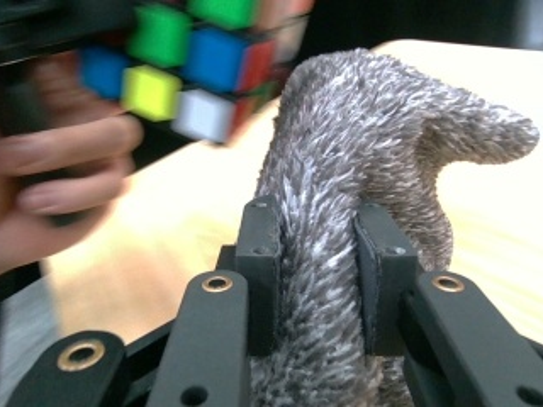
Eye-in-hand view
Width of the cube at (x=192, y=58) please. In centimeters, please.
1.6 cm
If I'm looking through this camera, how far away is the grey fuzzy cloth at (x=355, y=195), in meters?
0.093 m
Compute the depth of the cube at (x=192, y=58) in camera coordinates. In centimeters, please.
10.7 cm
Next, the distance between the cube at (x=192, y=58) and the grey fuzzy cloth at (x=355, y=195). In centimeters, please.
6.1 cm
